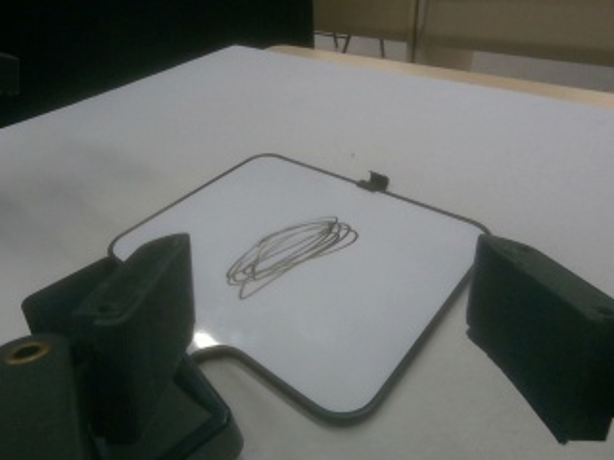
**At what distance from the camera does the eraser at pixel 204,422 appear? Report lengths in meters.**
Looks like 0.146 m.

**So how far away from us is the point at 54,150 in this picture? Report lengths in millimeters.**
411 mm or so.

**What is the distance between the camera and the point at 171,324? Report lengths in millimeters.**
80 mm or so.

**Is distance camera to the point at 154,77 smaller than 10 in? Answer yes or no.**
No.

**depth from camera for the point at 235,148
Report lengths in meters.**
Around 0.387 m.

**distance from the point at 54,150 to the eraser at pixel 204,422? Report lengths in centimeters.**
Roughly 37.5 cm in a straight line.

